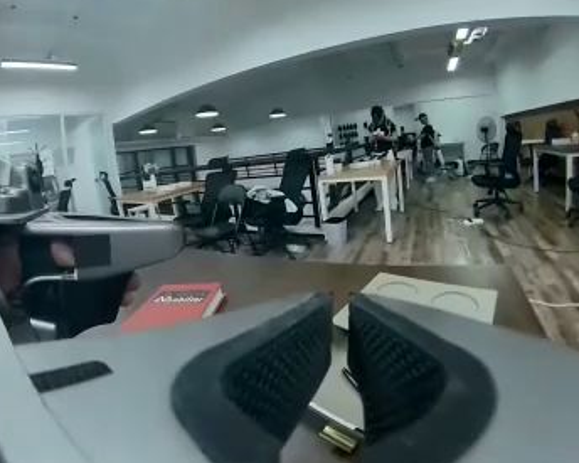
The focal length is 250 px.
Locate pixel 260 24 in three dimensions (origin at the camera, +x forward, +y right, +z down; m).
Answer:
(2.340, -0.442, -2.322)

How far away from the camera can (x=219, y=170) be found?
3230mm

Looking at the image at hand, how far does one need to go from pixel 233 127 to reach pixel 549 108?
253.78 inches

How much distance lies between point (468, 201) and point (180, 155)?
6222 millimetres

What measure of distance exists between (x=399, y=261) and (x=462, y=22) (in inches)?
87.41

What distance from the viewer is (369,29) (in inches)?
71.35

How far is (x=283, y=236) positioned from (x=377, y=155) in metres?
1.578

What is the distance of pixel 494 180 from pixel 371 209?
68.47 inches

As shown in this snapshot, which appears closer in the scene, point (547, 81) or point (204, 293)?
point (204, 293)

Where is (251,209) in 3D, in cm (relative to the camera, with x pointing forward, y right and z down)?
(249.3, -36.8, -20.5)

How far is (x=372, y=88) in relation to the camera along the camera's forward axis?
4.946 meters

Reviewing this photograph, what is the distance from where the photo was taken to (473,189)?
11.410ft

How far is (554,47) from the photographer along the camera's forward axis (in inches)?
68.39

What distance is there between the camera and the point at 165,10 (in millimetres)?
2892

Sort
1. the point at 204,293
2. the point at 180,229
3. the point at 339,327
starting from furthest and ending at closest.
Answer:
the point at 204,293, the point at 339,327, the point at 180,229

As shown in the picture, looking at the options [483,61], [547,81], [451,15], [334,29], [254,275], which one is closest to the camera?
[254,275]

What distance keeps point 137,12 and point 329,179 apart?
392.6 centimetres

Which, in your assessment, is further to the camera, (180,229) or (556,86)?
(556,86)

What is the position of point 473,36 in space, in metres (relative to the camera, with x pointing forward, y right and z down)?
(2.568, 2.862, -3.013)

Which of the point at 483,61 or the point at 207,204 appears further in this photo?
the point at 483,61

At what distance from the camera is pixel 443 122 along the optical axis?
451.8 centimetres

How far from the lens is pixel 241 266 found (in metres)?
0.808

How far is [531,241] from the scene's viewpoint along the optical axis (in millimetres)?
1677
